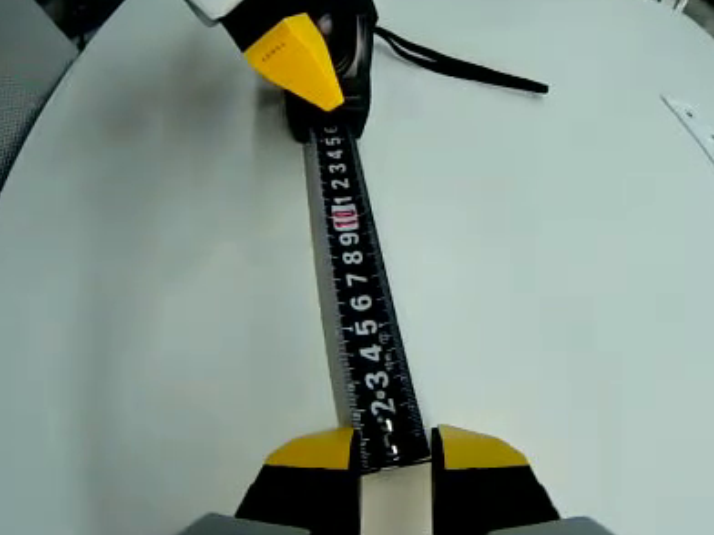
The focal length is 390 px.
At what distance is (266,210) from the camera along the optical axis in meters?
0.176

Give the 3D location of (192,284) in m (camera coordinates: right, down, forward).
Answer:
(-0.072, 0.008, 0.157)

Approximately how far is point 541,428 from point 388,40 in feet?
0.863

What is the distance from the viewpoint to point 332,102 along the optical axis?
0.160 m

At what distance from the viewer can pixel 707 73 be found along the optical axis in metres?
0.332

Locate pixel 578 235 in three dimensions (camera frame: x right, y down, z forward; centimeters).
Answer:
(11.3, -1.6, 17.4)

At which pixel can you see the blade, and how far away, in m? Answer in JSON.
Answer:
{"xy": [356, 290], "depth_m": 0.147}

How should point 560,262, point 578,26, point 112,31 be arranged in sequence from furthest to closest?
point 578,26 > point 112,31 > point 560,262

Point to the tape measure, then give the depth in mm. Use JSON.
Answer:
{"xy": [341, 15], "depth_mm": 151}

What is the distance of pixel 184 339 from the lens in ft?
0.475

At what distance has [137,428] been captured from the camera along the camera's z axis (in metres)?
0.125

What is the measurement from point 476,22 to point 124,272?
0.338 m

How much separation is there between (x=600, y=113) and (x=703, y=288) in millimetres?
151

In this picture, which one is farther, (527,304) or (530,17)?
(530,17)

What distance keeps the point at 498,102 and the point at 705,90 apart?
14.67 inches

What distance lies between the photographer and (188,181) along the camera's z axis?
0.605 feet

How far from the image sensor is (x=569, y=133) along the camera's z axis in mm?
214

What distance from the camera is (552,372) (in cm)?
14.1
